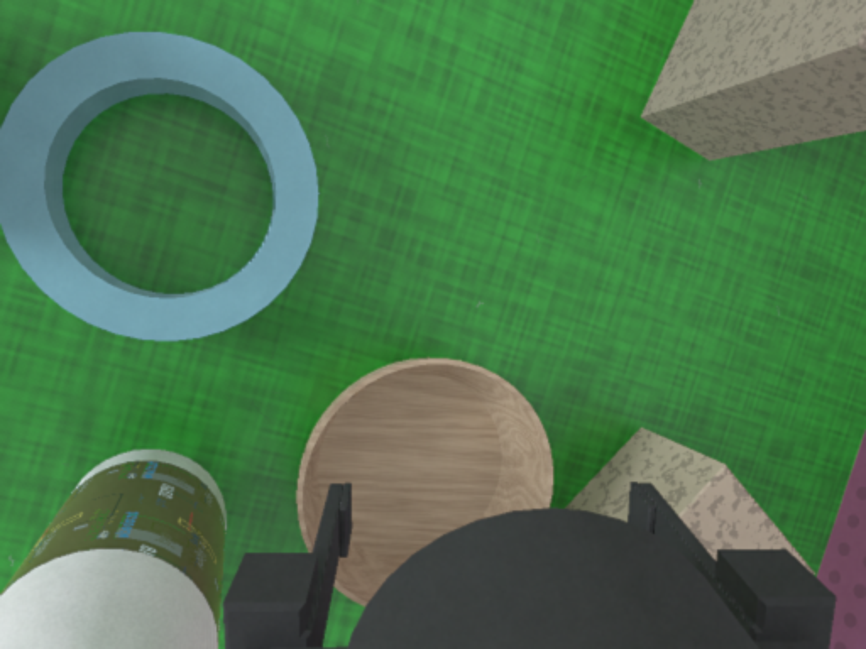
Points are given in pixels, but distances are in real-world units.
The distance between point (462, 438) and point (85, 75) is 19.8 centimetres.
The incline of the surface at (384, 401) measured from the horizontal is 0 degrees.
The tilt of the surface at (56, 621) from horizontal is 62 degrees.
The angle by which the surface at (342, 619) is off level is 0 degrees.
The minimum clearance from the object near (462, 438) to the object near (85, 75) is 4.3 centimetres.
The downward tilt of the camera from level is 74 degrees.
